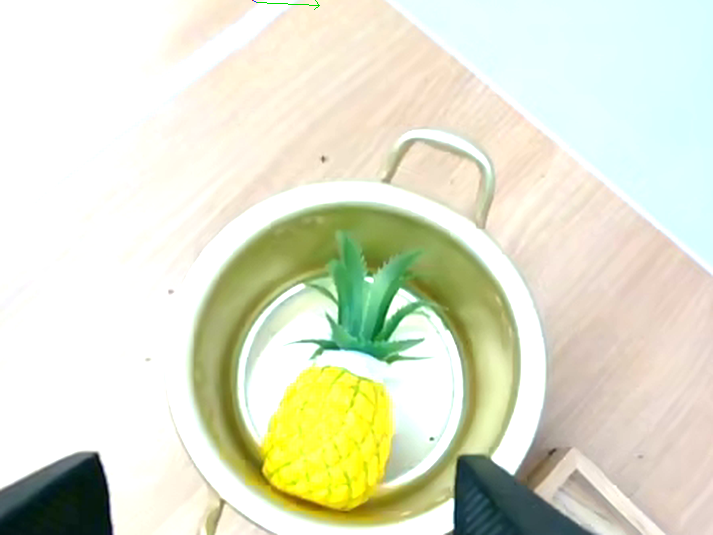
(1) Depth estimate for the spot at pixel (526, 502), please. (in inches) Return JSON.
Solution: {"value_in": 3.5}
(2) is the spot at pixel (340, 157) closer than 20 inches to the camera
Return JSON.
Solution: {"value": true}
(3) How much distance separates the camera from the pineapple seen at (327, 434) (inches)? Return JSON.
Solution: {"value_in": 9.0}
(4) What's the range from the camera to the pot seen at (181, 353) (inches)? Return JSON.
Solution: {"value_in": 9.5}
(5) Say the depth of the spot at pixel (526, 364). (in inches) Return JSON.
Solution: {"value_in": 9.5}
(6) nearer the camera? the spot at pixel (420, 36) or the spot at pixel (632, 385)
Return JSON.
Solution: {"value": "spot at pixel (632, 385)"}
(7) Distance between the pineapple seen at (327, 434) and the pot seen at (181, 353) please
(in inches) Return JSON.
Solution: {"value_in": 2.6}
